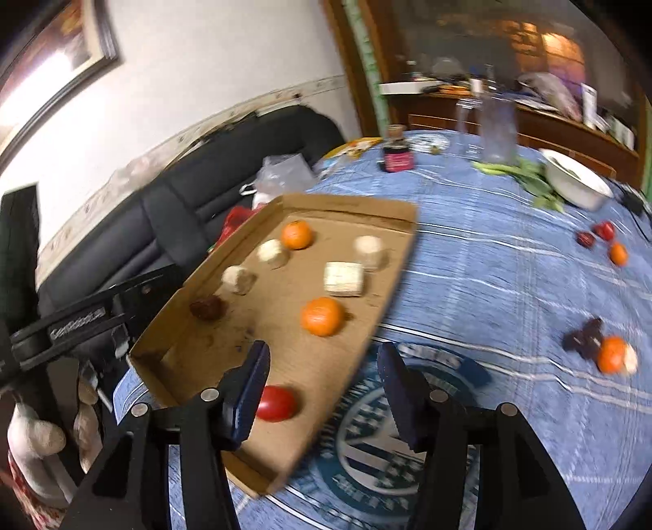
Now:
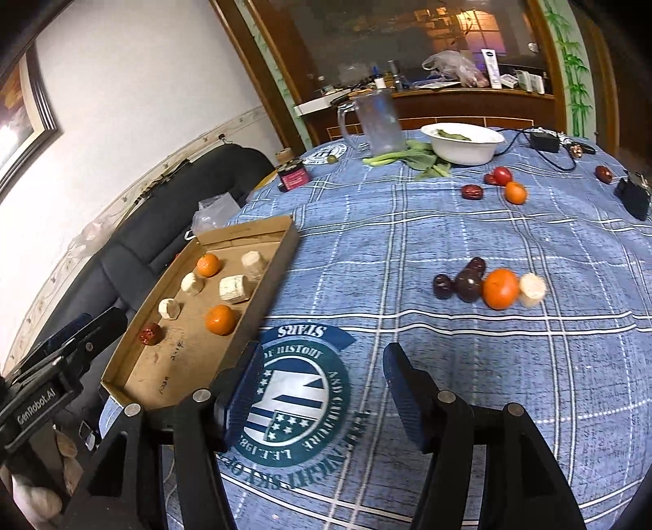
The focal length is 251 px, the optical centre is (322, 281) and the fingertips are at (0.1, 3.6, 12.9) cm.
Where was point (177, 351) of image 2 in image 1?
[246, 341]
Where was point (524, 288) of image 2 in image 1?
[625, 359]
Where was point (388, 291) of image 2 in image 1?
[524, 330]
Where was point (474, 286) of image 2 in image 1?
[597, 347]
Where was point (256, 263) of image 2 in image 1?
[375, 253]
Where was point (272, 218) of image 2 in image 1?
[387, 200]
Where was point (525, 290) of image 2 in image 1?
[625, 361]
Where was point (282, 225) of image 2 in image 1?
[400, 212]
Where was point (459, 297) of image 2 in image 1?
[580, 353]
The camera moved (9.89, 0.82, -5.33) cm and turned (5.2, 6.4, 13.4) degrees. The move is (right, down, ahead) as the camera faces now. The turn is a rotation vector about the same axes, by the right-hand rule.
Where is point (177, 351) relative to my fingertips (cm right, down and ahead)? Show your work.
Match in image 1: (246, 341)
Lens distortion: too large to triangulate
Estimated depth ≈ 26.5 cm
Right of the camera ≈ -17.8 cm
Down from the camera ≈ 8.7 cm
From the fingertips = (right, down, depth) - fingertips = (-17.8, 8.7, 26.5) - (0.1, 3.6, 12.9) = (-17.9, 5.1, 13.6) cm
If I closed now, would that point be between the fingertips? no
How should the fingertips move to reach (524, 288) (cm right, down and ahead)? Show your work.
Match in image 1: (625, 359)
Lens distortion: too large to triangulate
Estimated depth ≈ 15.6 cm
Right of the camera ≈ 16.6 cm
Down from the camera ≈ 0.5 cm
From the fingertips = (right, down, depth) - fingertips = (16.6, 0.5, 15.6) - (0.1, 3.6, 12.9) = (16.5, -3.1, 2.7) cm
If I closed now, would that point be between the fingertips? no
